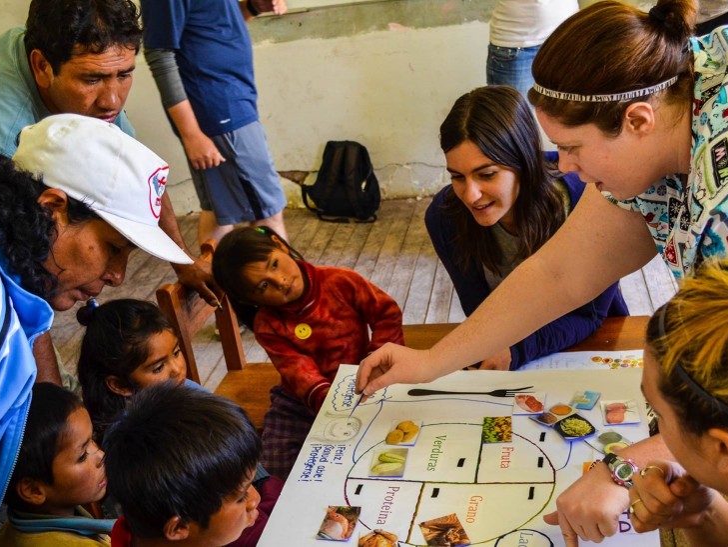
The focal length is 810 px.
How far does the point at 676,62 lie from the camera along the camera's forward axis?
120cm

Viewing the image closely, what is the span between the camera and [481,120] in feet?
6.19

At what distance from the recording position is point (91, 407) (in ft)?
6.05

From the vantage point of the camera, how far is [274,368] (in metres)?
2.09

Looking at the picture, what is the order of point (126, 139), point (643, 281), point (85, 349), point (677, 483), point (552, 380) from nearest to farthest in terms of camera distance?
point (677, 483)
point (126, 139)
point (552, 380)
point (85, 349)
point (643, 281)

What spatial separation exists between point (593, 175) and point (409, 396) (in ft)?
1.79

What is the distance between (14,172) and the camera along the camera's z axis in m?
1.20

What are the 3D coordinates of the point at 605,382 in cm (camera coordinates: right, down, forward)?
(44, 20, 149)

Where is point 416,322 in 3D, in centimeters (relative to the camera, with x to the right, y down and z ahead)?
(21, 20, 329)

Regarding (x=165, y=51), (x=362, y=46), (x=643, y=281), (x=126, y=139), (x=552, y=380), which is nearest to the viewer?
(x=126, y=139)

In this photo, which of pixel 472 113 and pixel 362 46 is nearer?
pixel 472 113

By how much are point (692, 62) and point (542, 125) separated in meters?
0.24

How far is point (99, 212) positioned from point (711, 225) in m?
0.89

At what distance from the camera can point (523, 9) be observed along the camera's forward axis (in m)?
3.03

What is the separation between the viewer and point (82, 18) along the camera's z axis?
1.75m

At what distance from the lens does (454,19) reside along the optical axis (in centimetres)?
412

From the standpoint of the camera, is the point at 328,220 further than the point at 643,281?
Yes

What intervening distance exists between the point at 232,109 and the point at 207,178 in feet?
0.95

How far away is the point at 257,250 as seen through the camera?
1.90 m

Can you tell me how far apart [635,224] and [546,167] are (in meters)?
0.59

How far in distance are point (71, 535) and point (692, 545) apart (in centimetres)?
100

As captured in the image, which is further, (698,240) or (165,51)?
(165,51)

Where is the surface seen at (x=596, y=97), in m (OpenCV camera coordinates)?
(0.35, -0.26, 1.21)
